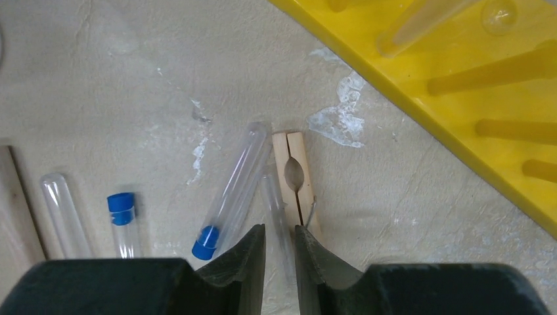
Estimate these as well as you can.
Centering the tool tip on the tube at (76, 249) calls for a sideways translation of 12.8 centimetres to the left.
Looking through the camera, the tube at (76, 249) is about 17.8 centimetres away.
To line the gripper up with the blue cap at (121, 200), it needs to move 9.0 centimetres to the left.
